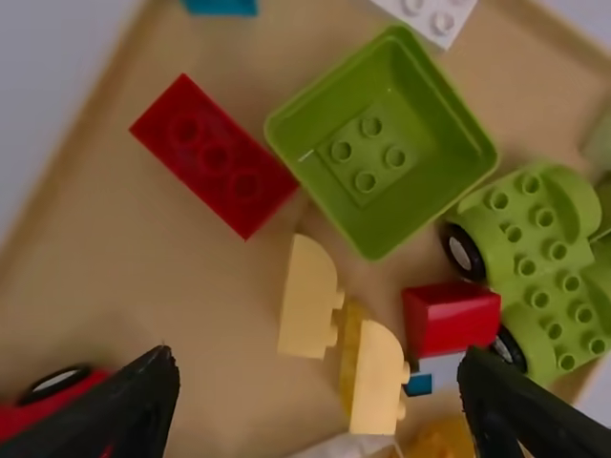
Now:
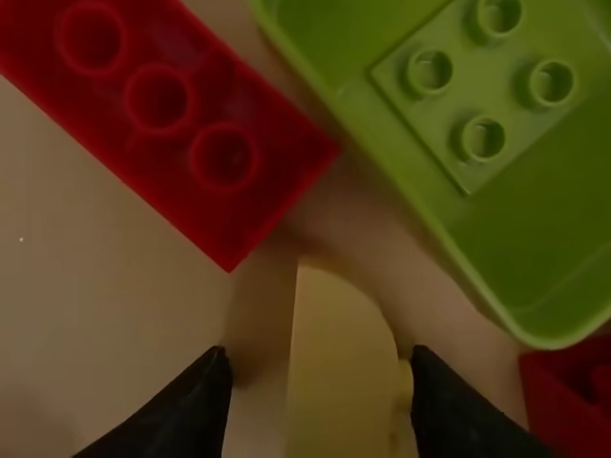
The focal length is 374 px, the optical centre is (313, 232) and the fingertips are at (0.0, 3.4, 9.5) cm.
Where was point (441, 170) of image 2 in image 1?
[348, 196]
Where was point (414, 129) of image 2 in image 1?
[335, 176]
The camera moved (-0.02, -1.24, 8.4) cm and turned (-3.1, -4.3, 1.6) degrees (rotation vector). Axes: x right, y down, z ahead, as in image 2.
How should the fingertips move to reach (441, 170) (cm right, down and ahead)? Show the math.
In image 1: (348, 196)
Lens distortion: small
Corrected for the turn = (348, 196) rotated by (3.1, 4.3, -1.6) degrees = (376, 174)
Shift in x = 376 - 441 = -65 px
Pixels from centre = 376 - 313 = 63 px
Depth = (focal length * move right - pixels from centre * move ahead) / shift = (374 * (-0.02) - 63 * 8.4) / (-65) = (-7.48 - 529.2) / (-65) = -536.68 / (-65) = 8.3 cm
Right of the camera = (x - centre x) * depth / focal length = (441 - 313) * 8.3 / 374 = 2.8 cm
Down from the camera = (y - centre y) * depth / focal length = (170 - 232) * 8.3 / 374 = -1.4 cm
Offset = (right, down, depth) - fingertips = (2.8, -1.4, 8.3) - (0.0, 3.4, 9.5) = (2.8, -4.8, -1.2) cm
Would the fingertips close on that exact spot? no
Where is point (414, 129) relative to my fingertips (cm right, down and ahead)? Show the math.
In image 1: (335, 176)
Lens distortion: small
Corrected for the turn = (335, 176) rotated by (3.1, 4.3, -1.6) degrees = (362, 154)
Shift in x = 362 - 414 = -52 px
Pixels from centre = 362 - 313 = 49 px
Depth = (focal length * move right - pixels from centre * move ahead) / shift = (374 * (-0.02) - 49 * 8.4) / (-52) = (-7.48 - 411.6) / (-52) = -419.08 / (-52) = 8.1 cm
Right of the camera = (x - centre x) * depth / focal length = (414 - 313) * 8.1 / 374 = 2.2 cm
Down from the camera = (y - centre y) * depth / focal length = (129 - 232) * 8.1 / 374 = -2.2 cm
Offset = (right, down, depth) - fingertips = (2.2, -2.2, 8.1) - (0.0, 3.4, 9.5) = (2.2, -5.6, -1.4) cm
Would the fingertips close on that exact spot? no
